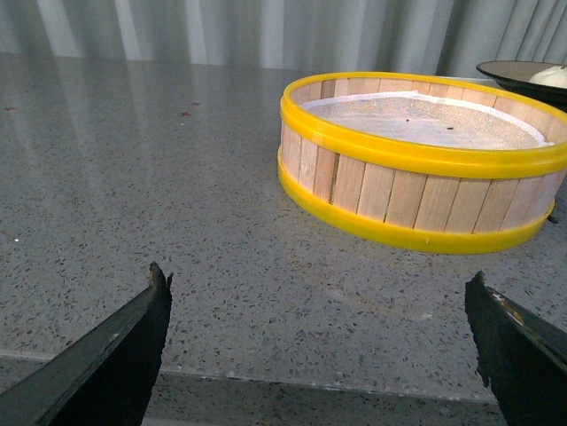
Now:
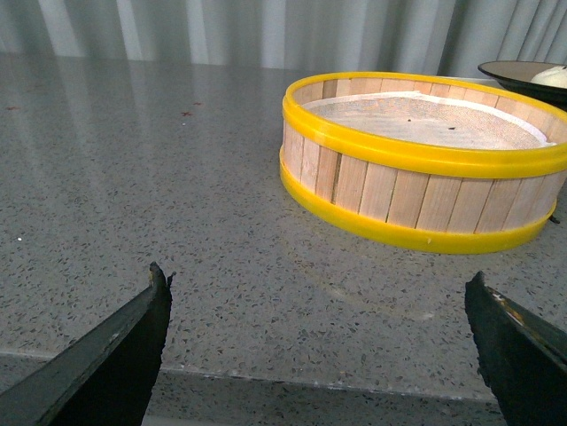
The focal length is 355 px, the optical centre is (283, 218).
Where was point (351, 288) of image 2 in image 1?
[349, 289]
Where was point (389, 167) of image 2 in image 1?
[386, 167]
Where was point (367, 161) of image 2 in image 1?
[364, 162]
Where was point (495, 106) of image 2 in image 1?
[493, 105]
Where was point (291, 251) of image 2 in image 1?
[288, 252]
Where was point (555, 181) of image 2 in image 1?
[553, 181]
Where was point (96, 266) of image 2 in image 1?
[93, 267]
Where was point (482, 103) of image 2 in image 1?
[480, 103]
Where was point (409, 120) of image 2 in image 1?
[408, 120]
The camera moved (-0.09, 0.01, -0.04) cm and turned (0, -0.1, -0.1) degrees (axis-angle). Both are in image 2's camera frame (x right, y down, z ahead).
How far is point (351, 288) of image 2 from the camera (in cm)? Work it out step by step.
In image 1: (349, 289)
Lens distortion: small
Without the rotation = (349, 289) rotated by (0, 0.1, 0.1) degrees = (350, 289)
Parallax in x = 350 − 351 = -1 px, too small to triangulate
Depth ≈ 19.1 cm
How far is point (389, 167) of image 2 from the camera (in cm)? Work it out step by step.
In image 1: (386, 167)
Lens distortion: small
Without the rotation = (386, 167) rotated by (0, 0.1, 0.1) degrees = (387, 167)
Parallax in x = 387 − 389 = -2 px, too small to triangulate
Depth ≈ 20.1 cm
